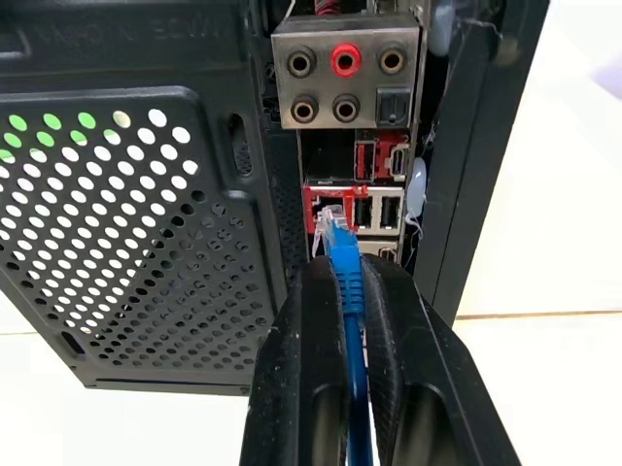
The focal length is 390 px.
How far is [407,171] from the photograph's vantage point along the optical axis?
12.4 centimetres

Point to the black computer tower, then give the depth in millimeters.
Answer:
(137, 194), 127 millimeters

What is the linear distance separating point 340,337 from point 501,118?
79mm

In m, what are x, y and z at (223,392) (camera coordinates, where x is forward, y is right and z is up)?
(0.211, -0.046, -0.089)

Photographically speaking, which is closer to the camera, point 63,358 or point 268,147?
point 268,147

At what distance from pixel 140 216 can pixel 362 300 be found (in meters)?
0.087

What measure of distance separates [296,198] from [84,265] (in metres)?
0.090

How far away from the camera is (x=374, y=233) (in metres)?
0.140

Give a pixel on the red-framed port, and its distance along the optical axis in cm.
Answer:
(330, 201), 13.3 cm

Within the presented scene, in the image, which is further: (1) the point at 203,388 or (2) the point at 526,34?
(1) the point at 203,388

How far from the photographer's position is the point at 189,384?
0.209 metres

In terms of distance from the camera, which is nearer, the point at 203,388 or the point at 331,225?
the point at 331,225

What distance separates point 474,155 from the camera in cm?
11.4

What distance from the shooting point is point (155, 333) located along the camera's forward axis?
182mm

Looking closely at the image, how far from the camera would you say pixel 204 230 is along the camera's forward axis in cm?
13.9

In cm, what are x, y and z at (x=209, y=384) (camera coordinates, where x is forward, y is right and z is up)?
(20.9, -5.3, -8.3)

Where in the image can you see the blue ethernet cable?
(347,277)

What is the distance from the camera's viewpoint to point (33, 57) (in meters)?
0.101

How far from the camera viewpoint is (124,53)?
0.099 meters

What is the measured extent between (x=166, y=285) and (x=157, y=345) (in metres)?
0.048
